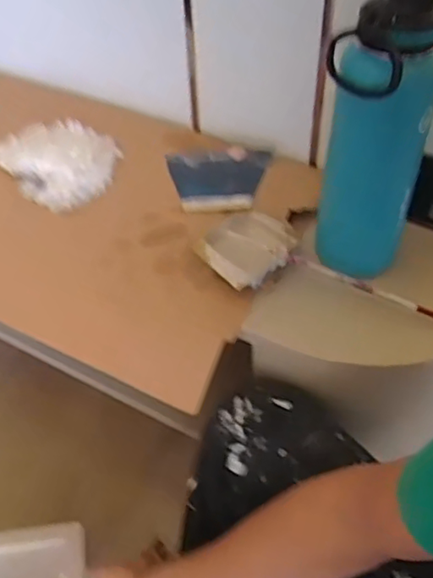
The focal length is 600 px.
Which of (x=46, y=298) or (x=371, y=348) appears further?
(x=46, y=298)

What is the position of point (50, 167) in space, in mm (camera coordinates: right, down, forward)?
(-205, -149, 734)

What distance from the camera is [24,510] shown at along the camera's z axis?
1.030 meters

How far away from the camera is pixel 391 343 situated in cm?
59.5

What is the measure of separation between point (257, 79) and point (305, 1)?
15.6 centimetres

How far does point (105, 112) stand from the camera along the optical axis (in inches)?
33.30

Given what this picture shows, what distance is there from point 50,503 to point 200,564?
1.856 feet

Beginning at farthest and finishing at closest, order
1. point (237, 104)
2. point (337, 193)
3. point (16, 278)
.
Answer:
point (237, 104), point (16, 278), point (337, 193)

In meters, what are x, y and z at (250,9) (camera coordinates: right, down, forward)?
(0.038, -0.308, 0.664)

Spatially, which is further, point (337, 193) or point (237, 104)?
point (237, 104)

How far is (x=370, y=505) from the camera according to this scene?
0.457 metres

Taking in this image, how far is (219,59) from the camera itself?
75.4cm

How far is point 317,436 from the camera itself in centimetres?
58.2

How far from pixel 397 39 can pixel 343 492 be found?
35.7 cm

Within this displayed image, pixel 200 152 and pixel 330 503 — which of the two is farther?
pixel 200 152

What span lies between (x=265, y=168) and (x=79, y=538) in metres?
0.550

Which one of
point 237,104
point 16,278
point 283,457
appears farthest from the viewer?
point 237,104

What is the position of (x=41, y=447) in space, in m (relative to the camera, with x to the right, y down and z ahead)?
(-0.315, 0.284, 1.065)

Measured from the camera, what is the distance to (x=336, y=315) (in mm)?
615

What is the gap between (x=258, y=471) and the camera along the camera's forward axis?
570 mm

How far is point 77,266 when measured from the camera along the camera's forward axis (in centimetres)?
70.5

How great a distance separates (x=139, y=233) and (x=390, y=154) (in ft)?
0.958

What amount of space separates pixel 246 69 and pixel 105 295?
1.115 feet
